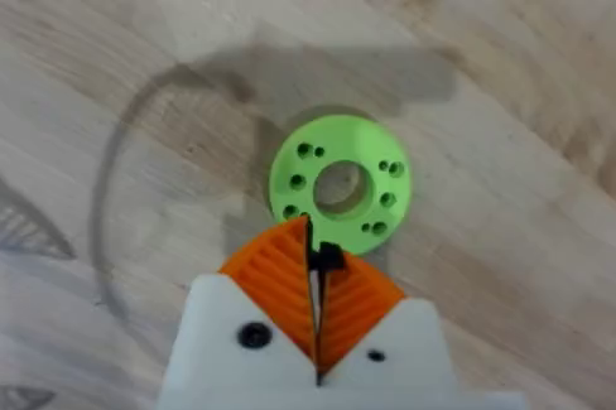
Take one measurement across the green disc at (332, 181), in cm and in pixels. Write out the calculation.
Physical span ≈ 8.6 cm
Edges: (270, 175), (410, 190)
Span in pixels = √((410 - 270)² + (190 - 175)²) = 141 px
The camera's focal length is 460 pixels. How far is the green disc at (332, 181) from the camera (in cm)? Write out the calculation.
Distance from the camera = focal length × physical span / span in pixels = 460 × 8.6 / 141 = 28.1 cm
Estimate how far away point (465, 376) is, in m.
0.354
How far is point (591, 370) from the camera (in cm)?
37.0
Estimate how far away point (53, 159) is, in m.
0.267
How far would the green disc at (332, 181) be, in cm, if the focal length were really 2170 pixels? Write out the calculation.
Distance from the camera = focal length × physical span / span in pixels = 2170 × 8.6 / 141 = 132.4 cm
